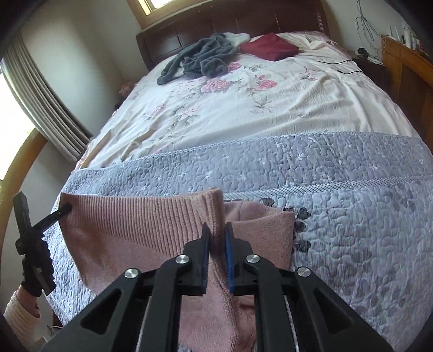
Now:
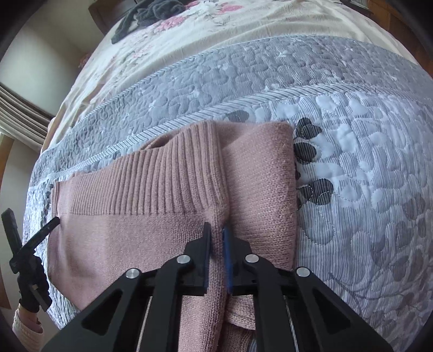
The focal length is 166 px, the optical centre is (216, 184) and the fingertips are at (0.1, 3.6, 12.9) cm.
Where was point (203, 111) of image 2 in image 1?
[247, 193]
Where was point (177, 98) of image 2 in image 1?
[230, 177]
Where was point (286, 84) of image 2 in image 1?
[298, 183]
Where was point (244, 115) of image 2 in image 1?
[271, 201]
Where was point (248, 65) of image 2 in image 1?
[277, 163]
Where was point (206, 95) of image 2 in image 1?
[250, 181]
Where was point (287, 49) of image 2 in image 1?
[304, 151]
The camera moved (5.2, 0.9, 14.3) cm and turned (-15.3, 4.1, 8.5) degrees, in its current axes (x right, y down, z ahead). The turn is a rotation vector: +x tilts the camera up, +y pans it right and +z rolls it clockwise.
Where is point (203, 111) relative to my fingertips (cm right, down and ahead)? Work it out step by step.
In image 1: (247, 193)
Lens distortion: too large to triangulate
Depth by eye ~ 19.0 cm
Right of the camera ~ -1.6 cm
Down from the camera ~ -8.9 cm
Offset = (right, down, depth) - fingertips = (-1.6, -8.9, 19.0) - (0.1, 3.6, 12.9) = (-1.7, -12.5, 6.1) cm
Is that point where the fingertips would close? no
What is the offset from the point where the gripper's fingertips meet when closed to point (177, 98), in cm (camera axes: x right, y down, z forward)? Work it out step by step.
In image 1: (230, 177)
Lens distortion: too large to triangulate
Depth by eye ~ 21.9 cm
Right of the camera ~ -5.8 cm
Down from the camera ~ -12.7 cm
Offset = (right, down, depth) - fingertips = (-5.8, -12.7, 21.9) - (0.1, 3.6, 12.9) = (-5.9, -16.3, 9.0) cm
Is that point where the fingertips would close? no
